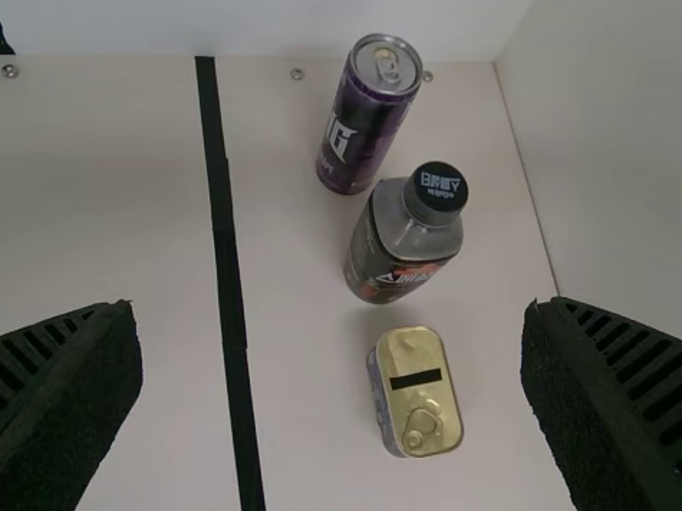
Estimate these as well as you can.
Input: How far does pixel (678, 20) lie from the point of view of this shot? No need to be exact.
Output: I'd say 15 inches.
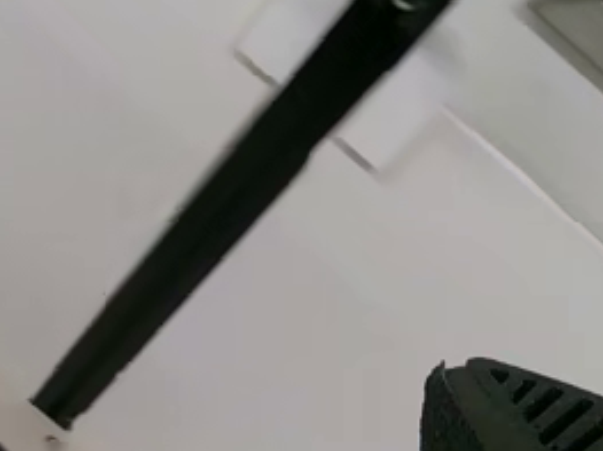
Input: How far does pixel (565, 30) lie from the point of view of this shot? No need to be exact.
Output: I'd say 24 inches.
